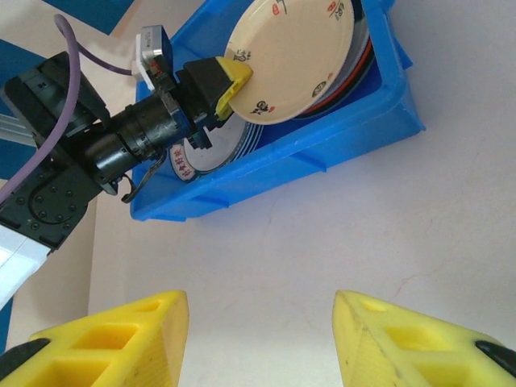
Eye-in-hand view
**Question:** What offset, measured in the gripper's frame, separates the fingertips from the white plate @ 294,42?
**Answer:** Looks like 3.5 centimeters right, 6.5 centimeters up and 29.2 centimeters forward.

